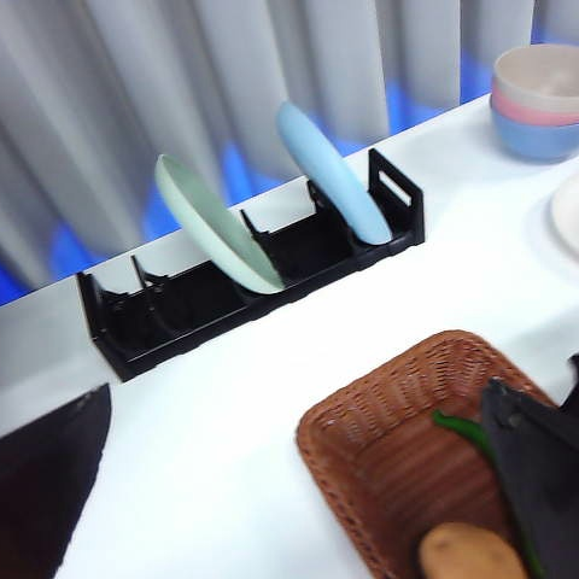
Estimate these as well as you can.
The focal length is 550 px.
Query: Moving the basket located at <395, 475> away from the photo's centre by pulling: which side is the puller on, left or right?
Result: right
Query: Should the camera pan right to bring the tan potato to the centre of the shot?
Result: yes
